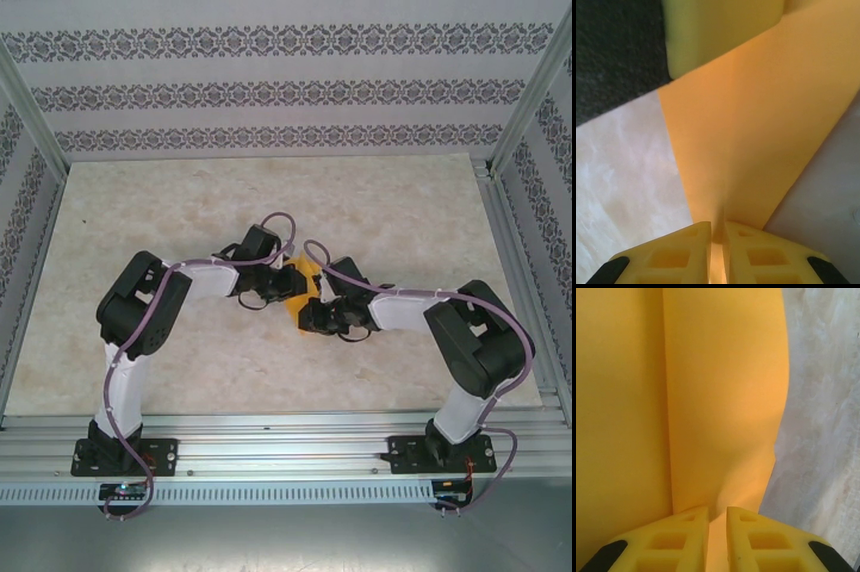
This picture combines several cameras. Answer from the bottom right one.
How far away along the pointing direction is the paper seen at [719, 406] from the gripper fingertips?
18 millimeters
